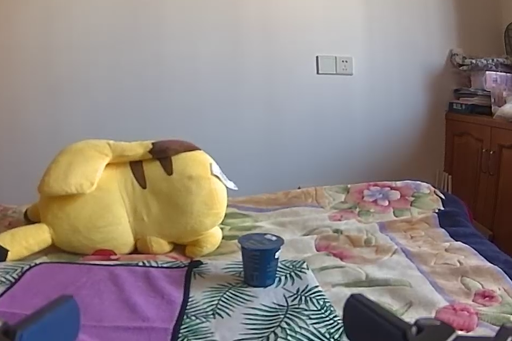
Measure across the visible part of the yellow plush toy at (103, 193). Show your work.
True size ≈ 22.0 cm
Opposite edges: (102, 140), (105, 249)
Size in pixels = √((105 − 102)² + (249 − 140)²) = 109 px
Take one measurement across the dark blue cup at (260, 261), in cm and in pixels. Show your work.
True size ≈ 8.3 cm
Opposite edges: (260, 232), (260, 287)
Size in pixels = 287 − 232 = 55 px
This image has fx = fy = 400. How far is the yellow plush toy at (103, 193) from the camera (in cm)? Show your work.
Distance = focal length × true size ÷ size in pixels = 400 × 22.0 ÷ 109 = 80.7 cm
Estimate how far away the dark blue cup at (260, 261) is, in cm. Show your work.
Distance = focal length × true size ÷ size in pixels = 400 × 8.3 ÷ 55 = 60.4 cm
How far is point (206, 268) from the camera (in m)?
0.661
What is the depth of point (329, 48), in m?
1.656
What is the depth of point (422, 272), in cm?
63.6
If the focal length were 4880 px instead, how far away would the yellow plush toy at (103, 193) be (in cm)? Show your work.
Distance = focal length × true size ÷ size in pixels = 4880 × 22.0 ÷ 109 = 985.0 cm
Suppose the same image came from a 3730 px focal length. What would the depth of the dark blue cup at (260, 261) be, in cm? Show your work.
Distance = focal length × true size ÷ size in pixels = 3730 × 8.3 ÷ 55 = 562.9 cm
